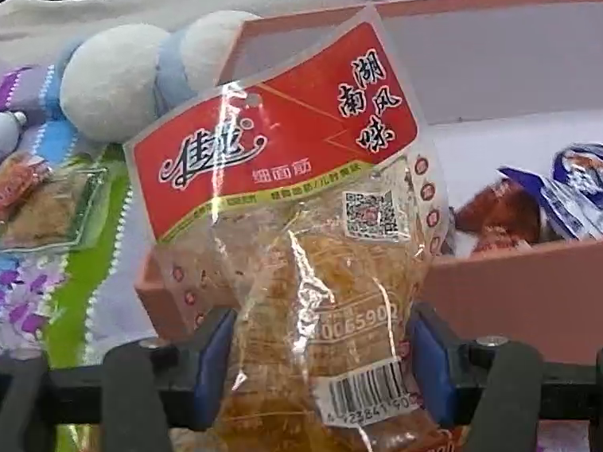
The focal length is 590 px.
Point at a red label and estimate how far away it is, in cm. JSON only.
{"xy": [289, 134], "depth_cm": 17.5}
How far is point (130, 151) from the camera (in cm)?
19.1
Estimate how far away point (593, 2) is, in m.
0.43
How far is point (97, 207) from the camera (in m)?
0.47
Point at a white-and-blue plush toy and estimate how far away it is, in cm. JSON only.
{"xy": [125, 77], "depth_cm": 50.6}
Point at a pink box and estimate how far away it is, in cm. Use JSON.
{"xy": [514, 77], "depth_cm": 47.4}
